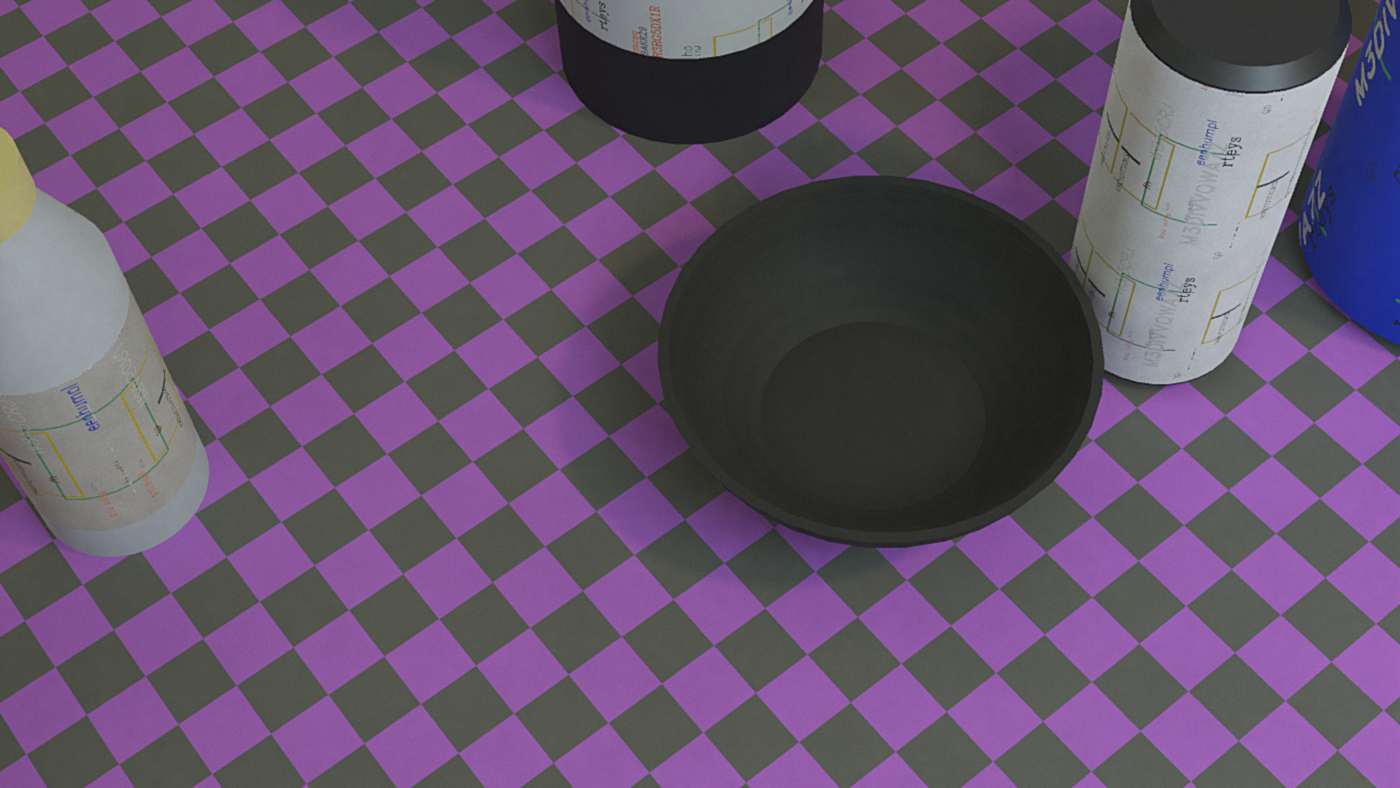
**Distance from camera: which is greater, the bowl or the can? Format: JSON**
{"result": "bowl"}

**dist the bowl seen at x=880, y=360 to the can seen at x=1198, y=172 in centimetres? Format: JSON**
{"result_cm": 12.1}

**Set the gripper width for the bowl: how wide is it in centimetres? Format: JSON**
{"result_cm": 12.2}

